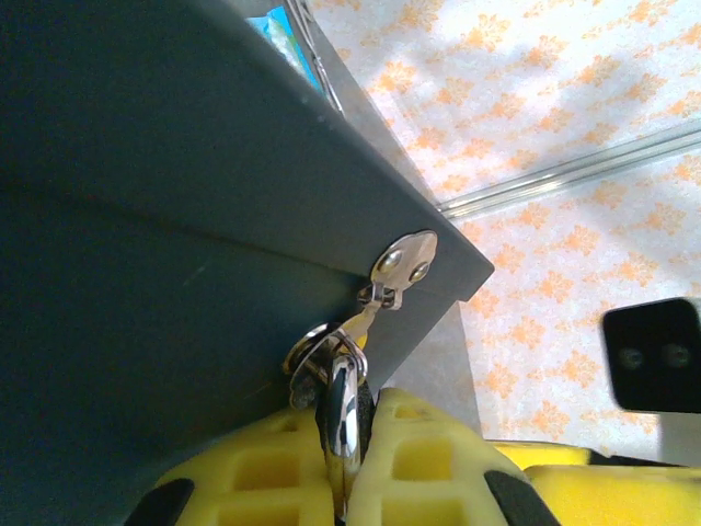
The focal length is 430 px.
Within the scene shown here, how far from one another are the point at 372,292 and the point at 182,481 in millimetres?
45

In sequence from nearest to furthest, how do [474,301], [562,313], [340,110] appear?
[340,110], [562,313], [474,301]

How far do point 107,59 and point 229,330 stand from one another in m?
0.039

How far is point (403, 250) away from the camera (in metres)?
0.086

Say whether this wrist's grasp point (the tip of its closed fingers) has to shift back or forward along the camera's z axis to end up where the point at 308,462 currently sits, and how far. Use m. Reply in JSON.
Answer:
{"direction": "back", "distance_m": 0.026}

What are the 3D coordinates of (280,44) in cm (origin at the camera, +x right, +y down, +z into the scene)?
(-4.9, -16.7, 32.5)

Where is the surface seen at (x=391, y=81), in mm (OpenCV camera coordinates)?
(64, -251, 591)

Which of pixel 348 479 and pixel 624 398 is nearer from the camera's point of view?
pixel 348 479

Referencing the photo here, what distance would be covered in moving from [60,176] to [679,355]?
0.194m

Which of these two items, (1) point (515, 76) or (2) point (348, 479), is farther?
(1) point (515, 76)

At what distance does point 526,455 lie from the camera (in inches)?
5.75

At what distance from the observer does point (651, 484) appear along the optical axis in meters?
0.095

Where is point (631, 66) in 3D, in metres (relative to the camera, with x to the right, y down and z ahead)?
(0.401, -0.277, 0.598)

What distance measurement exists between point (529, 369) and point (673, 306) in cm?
60.6

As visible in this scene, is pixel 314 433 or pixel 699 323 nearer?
pixel 314 433

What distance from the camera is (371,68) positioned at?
1.861 feet

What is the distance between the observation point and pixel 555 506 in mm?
97

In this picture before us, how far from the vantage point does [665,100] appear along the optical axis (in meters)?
0.660

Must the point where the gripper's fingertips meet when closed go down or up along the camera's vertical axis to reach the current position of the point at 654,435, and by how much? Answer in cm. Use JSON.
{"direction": "down", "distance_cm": 20.9}

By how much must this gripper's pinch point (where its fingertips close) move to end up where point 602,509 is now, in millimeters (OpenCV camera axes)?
(56, 20, 1)

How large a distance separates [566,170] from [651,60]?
8.52 inches

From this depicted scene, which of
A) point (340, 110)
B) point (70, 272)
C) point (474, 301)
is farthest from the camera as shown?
point (474, 301)

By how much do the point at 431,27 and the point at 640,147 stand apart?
1.499ft

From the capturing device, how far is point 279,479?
7.0 centimetres

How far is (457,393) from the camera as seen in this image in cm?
58.0

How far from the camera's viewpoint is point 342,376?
7.1 cm

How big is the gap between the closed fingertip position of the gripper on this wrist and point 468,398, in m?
0.588
